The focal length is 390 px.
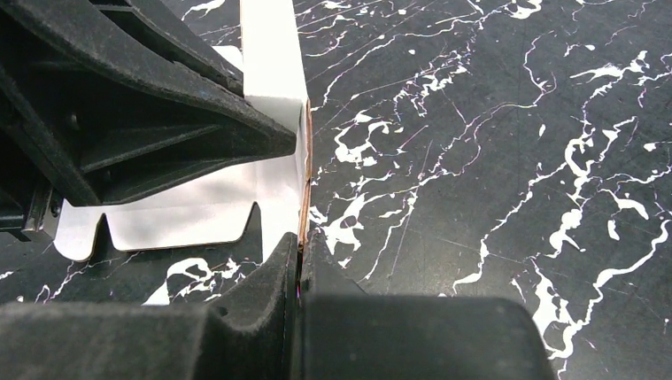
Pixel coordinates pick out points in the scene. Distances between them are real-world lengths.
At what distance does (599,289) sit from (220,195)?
19.3 cm

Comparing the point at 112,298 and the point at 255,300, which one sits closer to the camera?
the point at 255,300

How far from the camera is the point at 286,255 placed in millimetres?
114

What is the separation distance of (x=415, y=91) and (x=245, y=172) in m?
0.122

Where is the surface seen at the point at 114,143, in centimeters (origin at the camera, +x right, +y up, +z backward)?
(-7.4, 1.5, -12.5)

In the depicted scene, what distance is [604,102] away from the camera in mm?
248

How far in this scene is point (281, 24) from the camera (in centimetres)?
16.7

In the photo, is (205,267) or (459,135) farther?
(459,135)

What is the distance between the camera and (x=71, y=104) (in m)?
0.111

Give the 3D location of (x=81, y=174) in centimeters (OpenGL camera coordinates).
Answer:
(-8.3, 0.5, -12.2)

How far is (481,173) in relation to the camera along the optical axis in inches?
8.58

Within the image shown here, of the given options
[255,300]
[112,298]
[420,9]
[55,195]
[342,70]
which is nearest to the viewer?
[255,300]

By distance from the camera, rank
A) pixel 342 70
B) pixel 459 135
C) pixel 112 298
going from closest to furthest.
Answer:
1. pixel 112 298
2. pixel 459 135
3. pixel 342 70

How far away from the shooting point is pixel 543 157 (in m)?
0.224

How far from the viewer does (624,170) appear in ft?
0.717

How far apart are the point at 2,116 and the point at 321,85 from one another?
0.616 feet

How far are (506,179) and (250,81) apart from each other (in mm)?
150

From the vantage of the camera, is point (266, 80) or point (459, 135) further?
point (459, 135)

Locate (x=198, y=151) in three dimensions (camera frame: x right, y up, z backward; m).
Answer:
(-0.052, 0.015, -0.144)

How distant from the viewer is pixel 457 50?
10.88 inches

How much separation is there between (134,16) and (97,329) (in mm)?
114

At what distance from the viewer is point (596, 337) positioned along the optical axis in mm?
169

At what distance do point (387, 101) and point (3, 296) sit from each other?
0.234m
